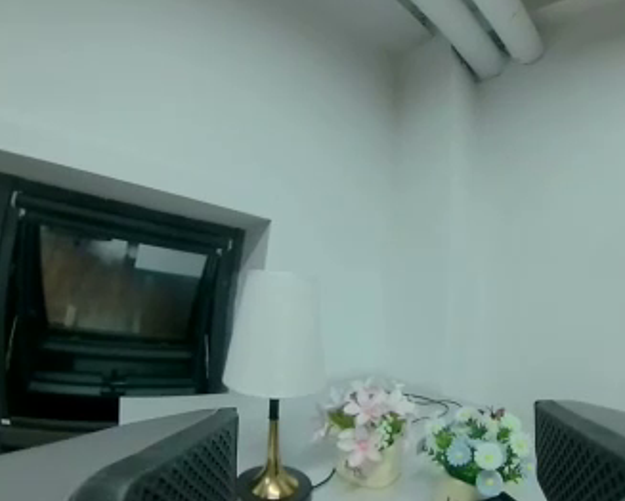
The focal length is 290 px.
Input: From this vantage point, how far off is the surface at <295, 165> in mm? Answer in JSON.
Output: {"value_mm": 1130}
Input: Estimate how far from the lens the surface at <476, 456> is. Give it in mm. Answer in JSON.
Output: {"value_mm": 277}
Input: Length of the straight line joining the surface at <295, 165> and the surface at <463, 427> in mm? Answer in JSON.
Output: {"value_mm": 1026}
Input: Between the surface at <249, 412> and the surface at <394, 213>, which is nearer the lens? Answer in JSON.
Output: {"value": "surface at <249, 412>"}
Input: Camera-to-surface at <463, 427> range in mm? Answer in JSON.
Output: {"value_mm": 365}
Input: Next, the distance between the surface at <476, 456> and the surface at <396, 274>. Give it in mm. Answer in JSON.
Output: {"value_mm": 1005}
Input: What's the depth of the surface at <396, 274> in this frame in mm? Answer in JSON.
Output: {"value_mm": 1253}
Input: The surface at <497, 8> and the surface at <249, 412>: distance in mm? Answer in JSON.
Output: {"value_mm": 1737}
